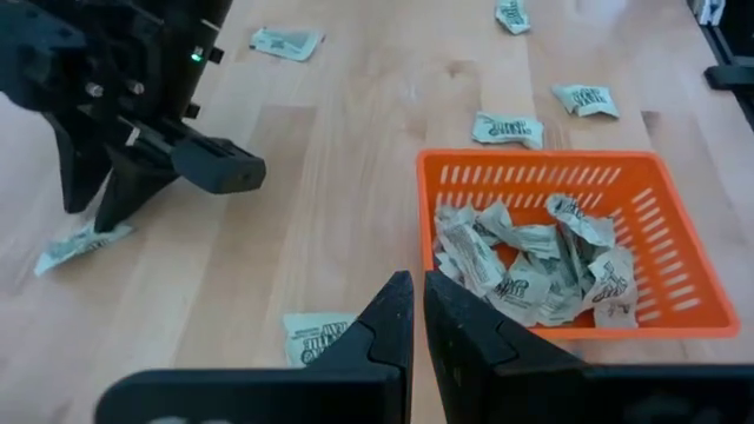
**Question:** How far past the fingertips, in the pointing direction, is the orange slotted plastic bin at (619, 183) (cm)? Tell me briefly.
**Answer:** It's 14.7 cm.

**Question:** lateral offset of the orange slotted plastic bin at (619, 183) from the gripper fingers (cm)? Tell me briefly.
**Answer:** Looks like 14.7 cm to the right.

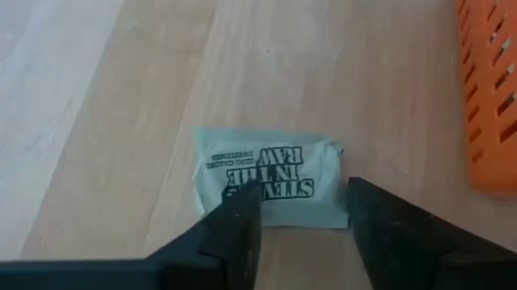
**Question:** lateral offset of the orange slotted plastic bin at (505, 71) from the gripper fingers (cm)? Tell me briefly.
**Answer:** Looks like 4.2 cm to the right.

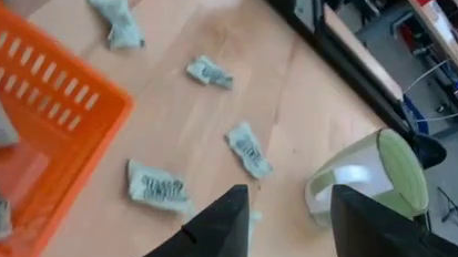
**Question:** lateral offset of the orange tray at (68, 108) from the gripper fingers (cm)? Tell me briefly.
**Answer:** Looks like 12.7 cm to the left.

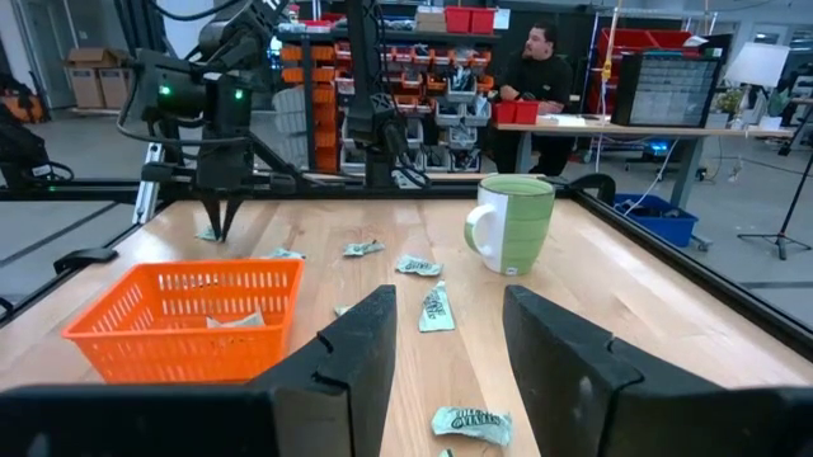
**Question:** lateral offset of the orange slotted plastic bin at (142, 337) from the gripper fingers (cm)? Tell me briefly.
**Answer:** Looks like 19.3 cm to the left.

